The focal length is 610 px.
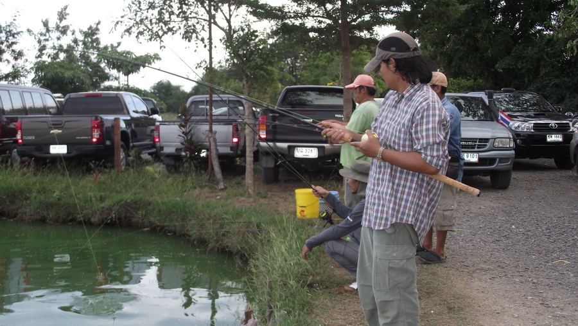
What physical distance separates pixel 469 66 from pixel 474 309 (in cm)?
1644

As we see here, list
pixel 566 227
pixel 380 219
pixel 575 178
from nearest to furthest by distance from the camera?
pixel 380 219 < pixel 566 227 < pixel 575 178

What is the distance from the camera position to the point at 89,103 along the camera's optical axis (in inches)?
563

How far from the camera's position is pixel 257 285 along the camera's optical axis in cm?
593

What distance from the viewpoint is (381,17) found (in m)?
9.06

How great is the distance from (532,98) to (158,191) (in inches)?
365

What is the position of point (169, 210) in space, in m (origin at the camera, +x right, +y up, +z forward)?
(-1.78, -0.71, 9.20)

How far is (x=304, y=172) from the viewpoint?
12.0 meters

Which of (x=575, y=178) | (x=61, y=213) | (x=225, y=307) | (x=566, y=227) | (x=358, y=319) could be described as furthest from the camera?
(x=575, y=178)

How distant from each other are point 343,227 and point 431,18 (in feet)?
17.3

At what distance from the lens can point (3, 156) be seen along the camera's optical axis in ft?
42.4

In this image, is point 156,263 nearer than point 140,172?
Yes

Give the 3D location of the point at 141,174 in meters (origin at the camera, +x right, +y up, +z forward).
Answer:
(-2.66, -0.21, 11.06)

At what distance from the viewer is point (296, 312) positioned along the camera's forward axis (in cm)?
477

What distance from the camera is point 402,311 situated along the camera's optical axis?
3.06 m

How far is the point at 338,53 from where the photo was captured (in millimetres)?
10891

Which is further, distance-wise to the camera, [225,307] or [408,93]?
[225,307]

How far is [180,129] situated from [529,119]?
745 cm

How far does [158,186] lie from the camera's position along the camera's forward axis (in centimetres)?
1038

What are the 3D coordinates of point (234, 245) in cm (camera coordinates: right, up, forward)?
(-71, -107, 802)

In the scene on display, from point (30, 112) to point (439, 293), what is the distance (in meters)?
12.2

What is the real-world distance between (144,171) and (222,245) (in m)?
3.64

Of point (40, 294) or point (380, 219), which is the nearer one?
point (380, 219)
